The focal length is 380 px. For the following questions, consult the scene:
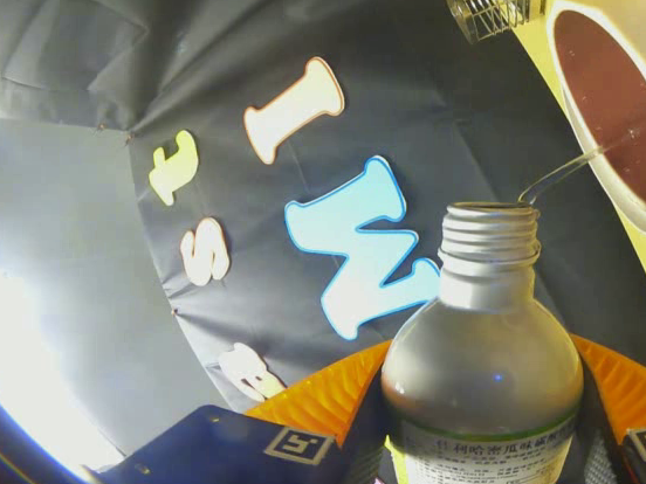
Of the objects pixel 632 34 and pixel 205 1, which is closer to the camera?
pixel 632 34

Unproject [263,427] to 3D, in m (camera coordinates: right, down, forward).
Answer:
(-0.021, 0.054, 0.088)

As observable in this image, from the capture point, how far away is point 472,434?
0.291 ft

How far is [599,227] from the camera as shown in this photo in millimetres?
507

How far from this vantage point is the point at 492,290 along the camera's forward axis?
9.5 centimetres

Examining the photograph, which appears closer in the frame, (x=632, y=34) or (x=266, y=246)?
(x=632, y=34)

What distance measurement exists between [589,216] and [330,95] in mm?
596

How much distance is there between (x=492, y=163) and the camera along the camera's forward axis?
607 millimetres

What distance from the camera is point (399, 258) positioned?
72.7 centimetres

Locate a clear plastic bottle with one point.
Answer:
[482, 361]

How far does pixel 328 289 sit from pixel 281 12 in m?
0.752

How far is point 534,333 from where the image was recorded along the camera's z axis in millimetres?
92

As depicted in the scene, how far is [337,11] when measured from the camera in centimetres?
74.4

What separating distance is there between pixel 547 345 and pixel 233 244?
946 millimetres

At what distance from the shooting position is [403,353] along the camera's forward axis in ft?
0.359

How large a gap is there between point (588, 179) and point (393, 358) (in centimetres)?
59.0

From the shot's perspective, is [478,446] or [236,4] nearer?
[478,446]

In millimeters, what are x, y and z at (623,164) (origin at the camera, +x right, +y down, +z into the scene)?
(97, -28, 96)
